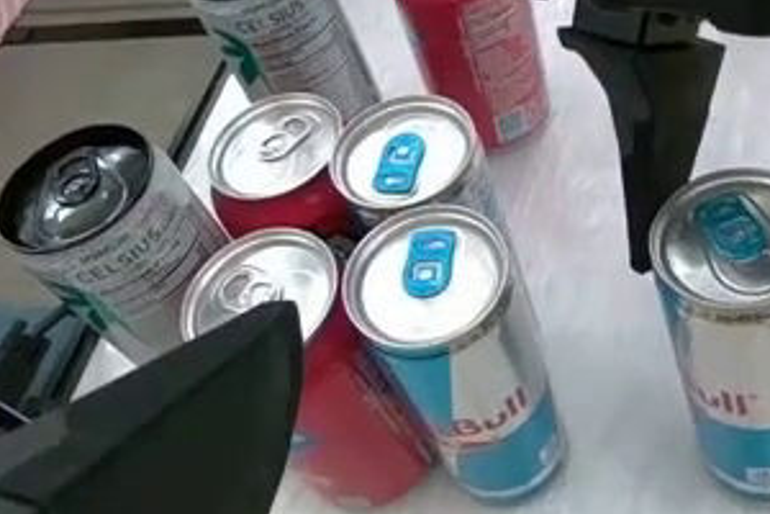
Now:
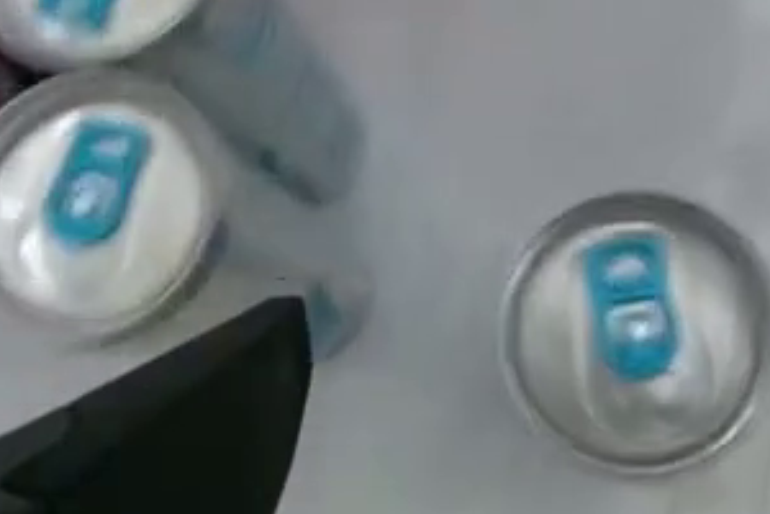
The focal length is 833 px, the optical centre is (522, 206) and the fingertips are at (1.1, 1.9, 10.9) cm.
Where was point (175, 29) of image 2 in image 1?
[451, 186]
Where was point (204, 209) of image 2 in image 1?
[497, 274]
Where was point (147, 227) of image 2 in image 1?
[463, 286]
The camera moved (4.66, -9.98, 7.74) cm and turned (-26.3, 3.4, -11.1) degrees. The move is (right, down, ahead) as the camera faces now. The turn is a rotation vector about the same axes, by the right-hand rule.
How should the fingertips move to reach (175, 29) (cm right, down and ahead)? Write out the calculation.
In image 1: (451, 186)
Lens distortion: small
Corrected for the turn = (451, 186) rotated by (26.3, -3.4, 11.1) degrees = (434, -252)
Disparity in y = -252 - 29 = -281 px
Pixels from centre = -252 - 206 = -458 px
Depth = (focal length * move down - pixels from centre * move ahead) / disparity = (833 * (-9.98) - (-458) * 7.74) / (-281) = (-8313.34 - (-3544.92)) / (-281) = -4768.42 / (-281) = 17.0 cm
Right of the camera = (x - centre x) * depth / focal length = (175 - 522) * 17.0 / 833 = -7.1 cm
Down from the camera = (y - centre y) * depth / focal length = (29 - 206) * 17.0 / 833 = -3.6 cm
Offset = (right, down, depth) - fingertips = (-7.1, -3.6, 17.0) - (1.1, 1.9, 10.9) = (-8.2, -5.5, 6.1) cm
Between the fingers? no
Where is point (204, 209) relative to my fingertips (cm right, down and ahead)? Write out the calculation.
In image 1: (497, 274)
Lens distortion: small
Corrected for the turn = (497, 274) rotated by (26.3, -3.4, 11.1) degrees = (469, -134)
Disparity in y = -134 - 209 = -343 px
Pixels from centre = -134 - 206 = -340 px
Depth = (focal length * move down - pixels from centre * move ahead) / disparity = (833 * (-9.98) - (-340) * 7.74) / (-343) = (-8313.34 - (-2631.6)) / (-343) = -5681.74 / (-343) = 16.6 cm
Right of the camera = (x - centre x) * depth / focal length = (204 - 522) * 16.6 / 833 = -6.3 cm
Down from the camera = (y - centre y) * depth / focal length = (209 - 206) * 16.6 / 833 = 0.1 cm
Offset = (right, down, depth) - fingertips = (-6.3, 0.1, 16.6) - (1.1, 1.9, 10.9) = (-7.4, -1.8, 5.7) cm
Between the fingers? no
